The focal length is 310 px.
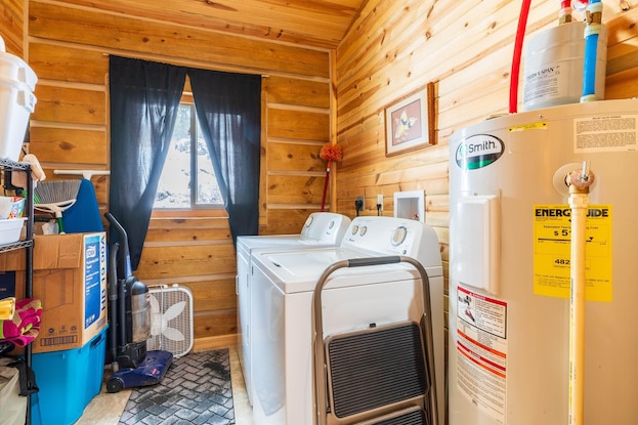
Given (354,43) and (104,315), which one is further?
(354,43)

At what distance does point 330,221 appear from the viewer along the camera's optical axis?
7.06ft

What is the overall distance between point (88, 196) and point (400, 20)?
2.39m

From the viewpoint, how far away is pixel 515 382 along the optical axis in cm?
79

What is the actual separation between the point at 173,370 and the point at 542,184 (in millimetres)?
2496

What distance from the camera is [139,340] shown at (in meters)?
2.22

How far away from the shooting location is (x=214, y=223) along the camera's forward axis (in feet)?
8.60

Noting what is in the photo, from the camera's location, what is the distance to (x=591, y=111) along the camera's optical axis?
69cm

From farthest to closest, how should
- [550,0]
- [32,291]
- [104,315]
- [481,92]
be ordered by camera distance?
1. [104,315]
2. [32,291]
3. [481,92]
4. [550,0]

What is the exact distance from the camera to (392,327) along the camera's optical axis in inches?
43.9

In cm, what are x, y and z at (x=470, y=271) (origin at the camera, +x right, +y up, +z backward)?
(44, -17, -89)

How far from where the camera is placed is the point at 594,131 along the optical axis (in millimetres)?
689

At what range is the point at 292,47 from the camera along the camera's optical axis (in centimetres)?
281

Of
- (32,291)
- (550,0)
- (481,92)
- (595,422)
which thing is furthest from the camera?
(32,291)

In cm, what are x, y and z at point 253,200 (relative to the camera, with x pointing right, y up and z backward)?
(-56, 11, -266)

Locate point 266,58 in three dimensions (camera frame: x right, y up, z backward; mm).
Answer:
(-463, 1362, -2748)

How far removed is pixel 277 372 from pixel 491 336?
70 cm

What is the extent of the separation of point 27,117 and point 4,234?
59cm

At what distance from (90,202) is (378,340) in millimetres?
2167

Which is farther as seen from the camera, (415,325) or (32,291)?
(32,291)

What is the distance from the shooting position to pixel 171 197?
2581 millimetres

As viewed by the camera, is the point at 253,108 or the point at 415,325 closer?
the point at 415,325

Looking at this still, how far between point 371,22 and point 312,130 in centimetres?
97
